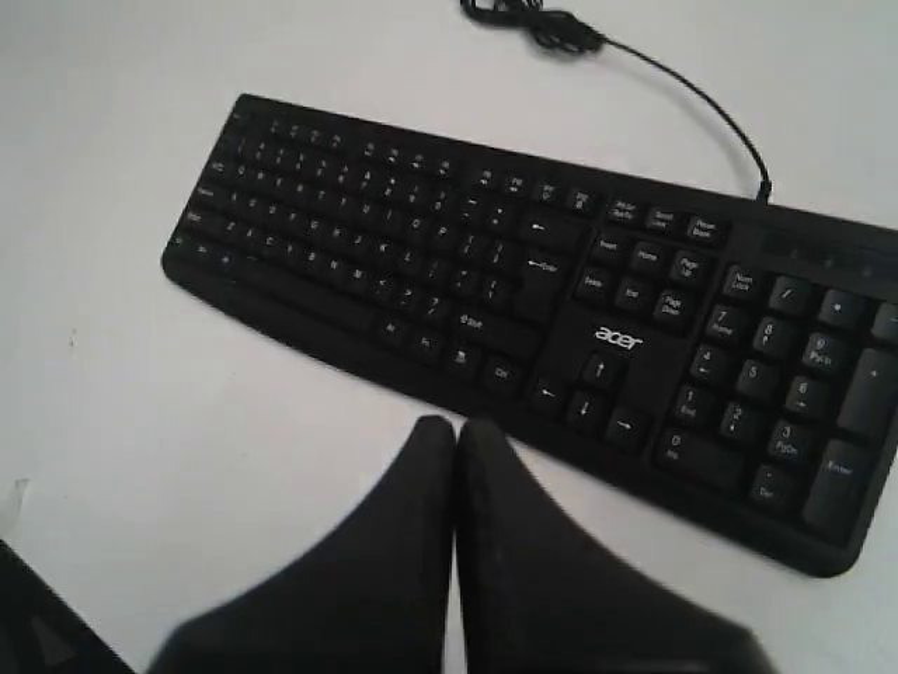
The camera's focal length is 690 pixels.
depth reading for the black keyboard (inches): 11
